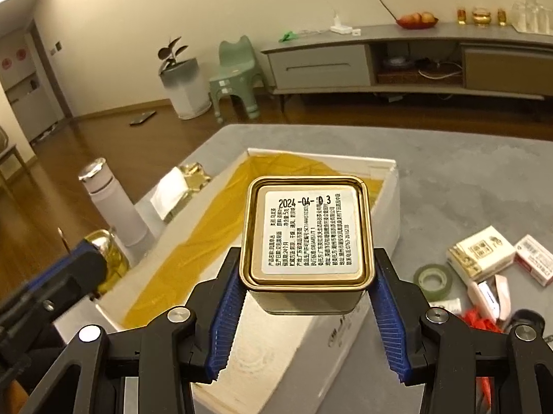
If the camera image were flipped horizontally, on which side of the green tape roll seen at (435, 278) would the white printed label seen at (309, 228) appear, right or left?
right

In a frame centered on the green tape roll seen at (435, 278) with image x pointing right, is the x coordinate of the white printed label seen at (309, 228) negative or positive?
negative

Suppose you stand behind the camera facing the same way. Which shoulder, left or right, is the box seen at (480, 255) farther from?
left

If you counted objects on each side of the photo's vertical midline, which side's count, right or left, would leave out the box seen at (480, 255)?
left

